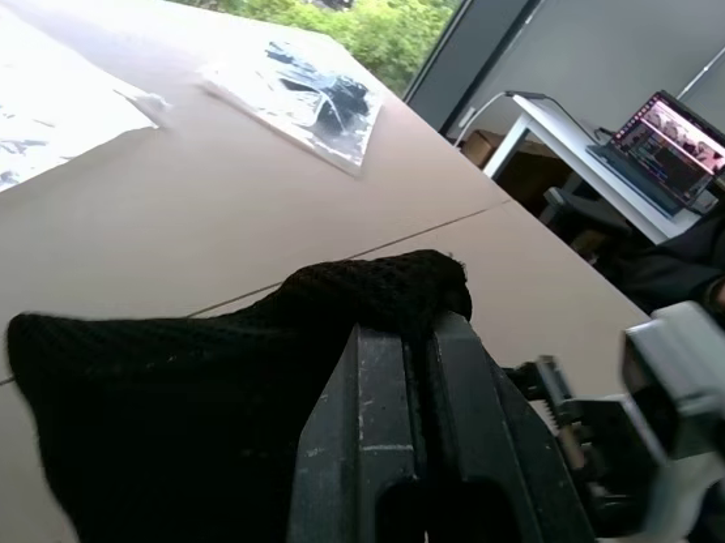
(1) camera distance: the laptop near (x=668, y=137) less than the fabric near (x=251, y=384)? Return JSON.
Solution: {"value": false}
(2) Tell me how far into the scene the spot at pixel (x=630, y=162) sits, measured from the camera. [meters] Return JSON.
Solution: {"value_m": 1.483}
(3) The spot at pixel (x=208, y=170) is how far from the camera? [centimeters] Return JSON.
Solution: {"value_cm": 37.5}
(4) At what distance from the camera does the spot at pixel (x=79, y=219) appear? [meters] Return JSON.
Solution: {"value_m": 0.276}
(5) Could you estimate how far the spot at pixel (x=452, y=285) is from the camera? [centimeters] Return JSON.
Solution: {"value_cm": 9.7}
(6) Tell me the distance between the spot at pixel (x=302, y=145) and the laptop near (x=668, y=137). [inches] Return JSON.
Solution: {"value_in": 53.3}
